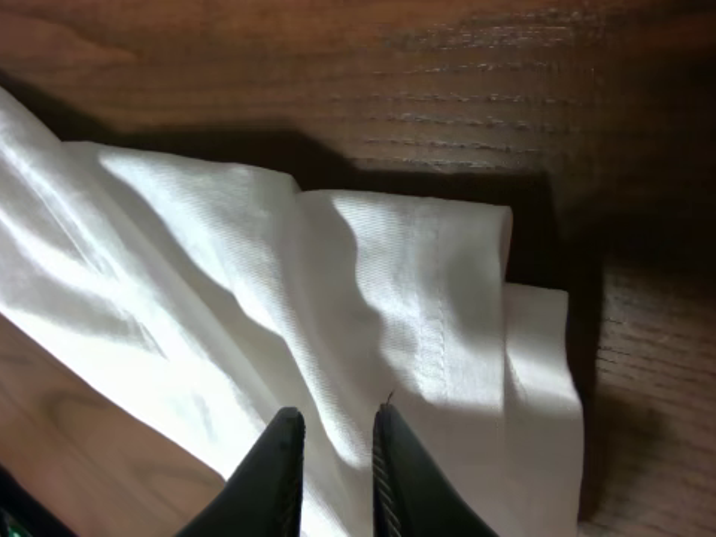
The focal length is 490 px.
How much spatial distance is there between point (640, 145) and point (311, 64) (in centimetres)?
7.5

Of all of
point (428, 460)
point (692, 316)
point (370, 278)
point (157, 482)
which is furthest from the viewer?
point (157, 482)

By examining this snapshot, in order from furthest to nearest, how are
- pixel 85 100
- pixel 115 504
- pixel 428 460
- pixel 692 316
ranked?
pixel 115 504 → pixel 85 100 → pixel 692 316 → pixel 428 460

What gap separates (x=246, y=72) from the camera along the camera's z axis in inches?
5.14

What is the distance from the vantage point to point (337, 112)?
0.397 feet

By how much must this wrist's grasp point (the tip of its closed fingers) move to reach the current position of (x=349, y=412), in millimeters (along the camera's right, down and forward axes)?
(2, 5, 36)

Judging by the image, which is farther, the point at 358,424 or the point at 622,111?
the point at 358,424

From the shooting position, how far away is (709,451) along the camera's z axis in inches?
4.14

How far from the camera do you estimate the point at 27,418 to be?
1.184ft

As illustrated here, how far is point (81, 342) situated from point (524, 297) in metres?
0.173

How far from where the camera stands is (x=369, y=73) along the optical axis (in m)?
0.113

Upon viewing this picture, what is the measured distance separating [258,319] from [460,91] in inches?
3.25

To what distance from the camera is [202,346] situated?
0.152 m

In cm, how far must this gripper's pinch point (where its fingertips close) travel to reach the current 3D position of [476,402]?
4.2

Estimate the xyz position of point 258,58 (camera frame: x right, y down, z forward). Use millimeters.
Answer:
(-26, -56, 127)

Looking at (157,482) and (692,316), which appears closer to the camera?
(692,316)

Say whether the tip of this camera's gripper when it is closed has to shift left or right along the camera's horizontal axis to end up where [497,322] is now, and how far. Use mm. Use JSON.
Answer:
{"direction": "right", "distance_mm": 36}

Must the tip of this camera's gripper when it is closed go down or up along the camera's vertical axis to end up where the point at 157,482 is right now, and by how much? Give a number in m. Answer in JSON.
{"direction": "down", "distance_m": 0.088}

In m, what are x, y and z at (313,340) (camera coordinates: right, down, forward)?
(-0.012, 0.020, 0.132)

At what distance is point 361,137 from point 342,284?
0.038 metres

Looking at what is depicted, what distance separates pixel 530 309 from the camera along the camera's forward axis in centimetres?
11.0

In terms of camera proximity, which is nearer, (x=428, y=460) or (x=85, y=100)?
(x=428, y=460)

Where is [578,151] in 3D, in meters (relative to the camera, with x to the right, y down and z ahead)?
(0.043, -0.023, 0.096)

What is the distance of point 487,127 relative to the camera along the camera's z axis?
0.104m

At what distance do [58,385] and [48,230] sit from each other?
0.156 meters

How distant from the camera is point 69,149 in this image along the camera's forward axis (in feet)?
0.577

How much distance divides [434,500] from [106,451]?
30.0 cm
